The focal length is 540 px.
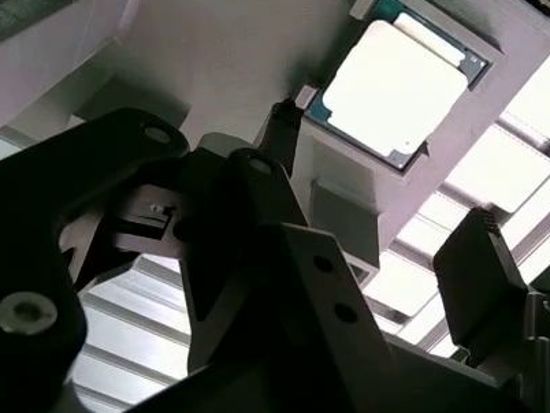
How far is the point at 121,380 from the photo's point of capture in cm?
30.7

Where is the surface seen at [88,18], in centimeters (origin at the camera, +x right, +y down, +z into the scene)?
(-5.5, -5.6, 16.9)

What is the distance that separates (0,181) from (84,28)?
3.84 inches

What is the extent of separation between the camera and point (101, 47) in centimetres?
20.1

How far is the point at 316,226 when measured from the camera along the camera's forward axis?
216mm

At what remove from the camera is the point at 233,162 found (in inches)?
4.55

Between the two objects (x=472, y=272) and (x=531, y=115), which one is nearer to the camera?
(x=472, y=272)

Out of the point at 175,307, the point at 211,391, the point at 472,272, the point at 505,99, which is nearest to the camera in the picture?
the point at 211,391

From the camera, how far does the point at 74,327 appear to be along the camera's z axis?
0.227ft

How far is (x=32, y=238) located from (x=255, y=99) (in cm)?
15.3

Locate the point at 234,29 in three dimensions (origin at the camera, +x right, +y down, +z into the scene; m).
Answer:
(-0.015, -0.066, 0.207)

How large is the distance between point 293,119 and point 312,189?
3.31 inches

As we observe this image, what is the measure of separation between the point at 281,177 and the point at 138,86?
0.422ft

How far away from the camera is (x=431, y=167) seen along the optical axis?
228mm

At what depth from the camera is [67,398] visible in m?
0.070

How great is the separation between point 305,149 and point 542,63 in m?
0.099

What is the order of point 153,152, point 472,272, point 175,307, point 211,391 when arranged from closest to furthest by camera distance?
point 211,391 < point 153,152 < point 472,272 < point 175,307

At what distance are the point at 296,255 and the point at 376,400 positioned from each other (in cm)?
2.8

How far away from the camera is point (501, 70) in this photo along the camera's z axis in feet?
0.657

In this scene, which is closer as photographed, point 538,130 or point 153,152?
point 153,152

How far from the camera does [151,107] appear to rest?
0.223m

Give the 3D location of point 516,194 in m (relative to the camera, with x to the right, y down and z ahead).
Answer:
(0.110, -0.005, 0.238)

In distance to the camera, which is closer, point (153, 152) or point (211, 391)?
point (211, 391)
